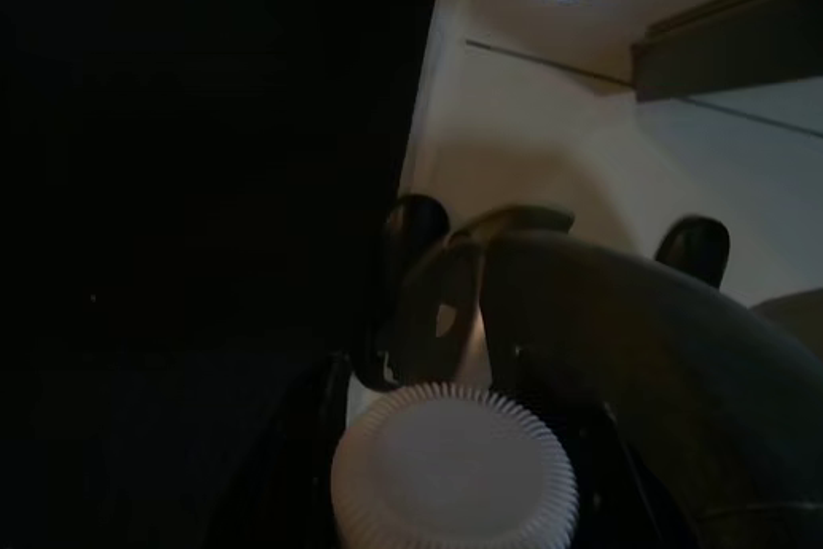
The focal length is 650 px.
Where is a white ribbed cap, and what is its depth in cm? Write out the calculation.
Pixel: (454, 486)
Edge pixels: (339, 528), (576, 499)
Size in pixels = sqrt((576 - 339)^2 + (528 - 499)^2) = 239 px
Physical size ≈ 2.7 cm
Depth = focal length * physical size / size in pixels = 650 * 2.7 / 239 = 7.3 cm
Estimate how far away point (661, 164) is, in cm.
57.6
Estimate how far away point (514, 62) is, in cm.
54.9
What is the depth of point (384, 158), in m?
0.553
